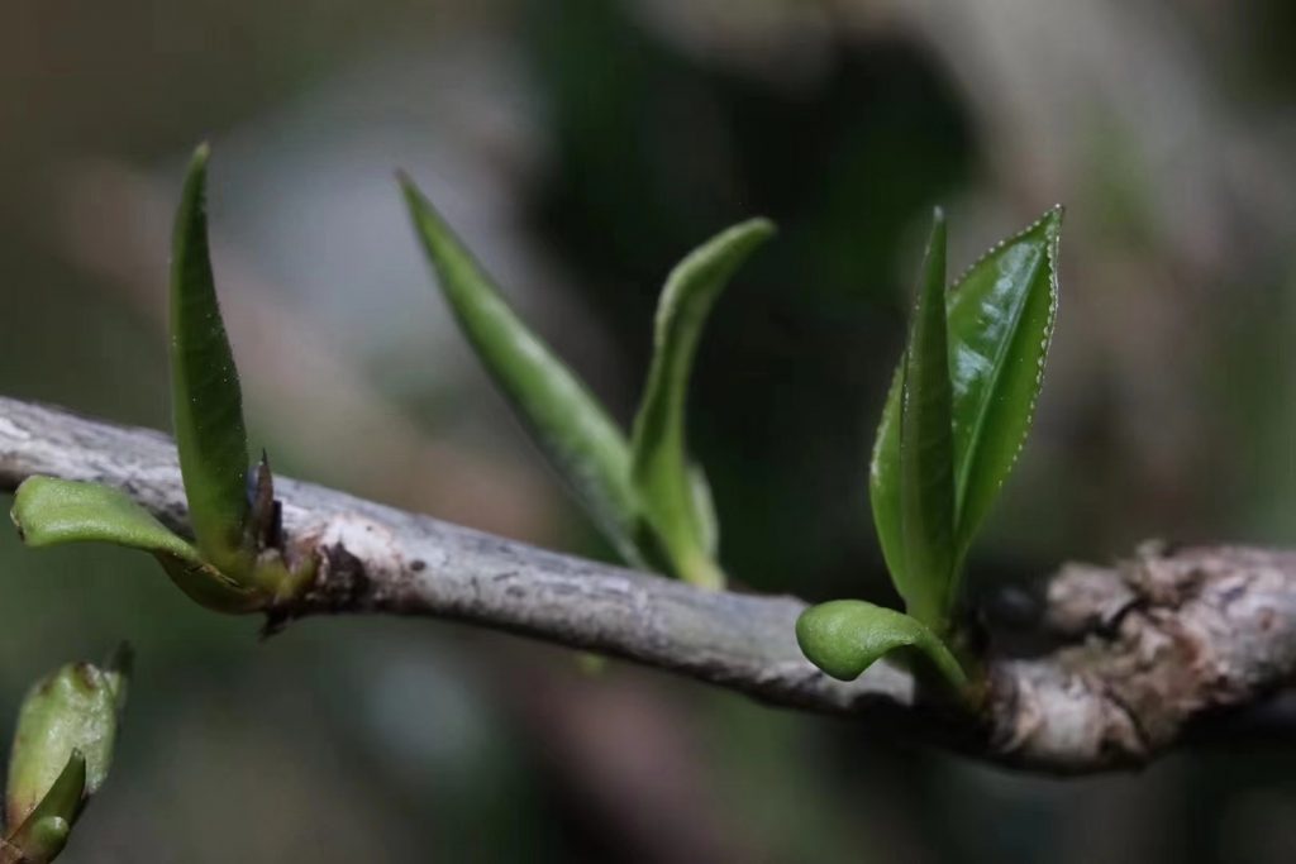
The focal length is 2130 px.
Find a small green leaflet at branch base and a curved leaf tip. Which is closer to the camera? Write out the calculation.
Small green leaflet at branch base: at (205, 390), depth ≈ 10.2 cm
Curved leaf tip: at (533, 382), depth ≈ 13.6 cm
Compare the depths: 10.2 < 13.6
Answer: small green leaflet at branch base
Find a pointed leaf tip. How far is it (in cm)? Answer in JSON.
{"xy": [978, 395], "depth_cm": 11.3}
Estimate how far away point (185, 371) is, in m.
0.101
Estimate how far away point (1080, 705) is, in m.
0.125
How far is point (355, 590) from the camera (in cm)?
11.2
